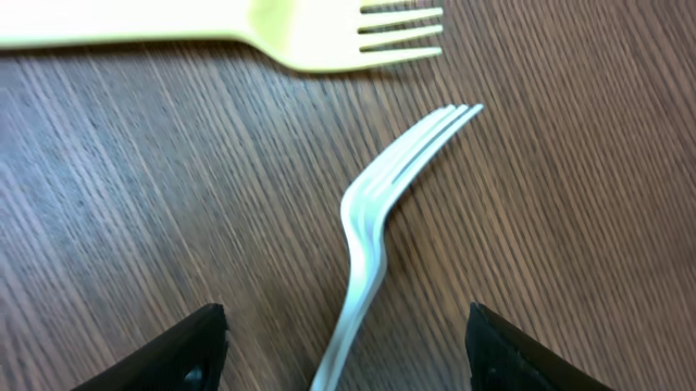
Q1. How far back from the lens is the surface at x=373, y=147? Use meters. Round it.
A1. 0.12 m

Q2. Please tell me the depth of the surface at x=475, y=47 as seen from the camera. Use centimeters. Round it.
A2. 12 cm

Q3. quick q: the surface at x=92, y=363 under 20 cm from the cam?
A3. Yes

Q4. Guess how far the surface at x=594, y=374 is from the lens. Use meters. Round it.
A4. 0.12 m

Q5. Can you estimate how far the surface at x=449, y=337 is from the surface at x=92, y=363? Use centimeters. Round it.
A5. 11 cm

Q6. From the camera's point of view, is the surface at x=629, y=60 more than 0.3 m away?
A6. No

